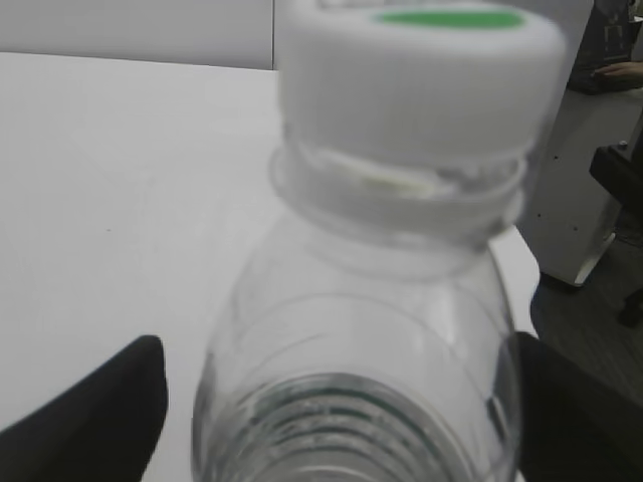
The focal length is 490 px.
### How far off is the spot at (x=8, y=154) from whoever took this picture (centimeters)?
around 38.7 centimeters

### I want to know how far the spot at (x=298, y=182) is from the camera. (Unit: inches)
around 15.2 inches

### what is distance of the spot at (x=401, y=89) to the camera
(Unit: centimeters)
around 55.1 centimeters

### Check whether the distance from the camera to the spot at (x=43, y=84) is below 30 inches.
yes

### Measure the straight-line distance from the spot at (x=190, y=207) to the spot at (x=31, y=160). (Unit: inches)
around 5.6 inches

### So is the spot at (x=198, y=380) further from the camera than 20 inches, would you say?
no

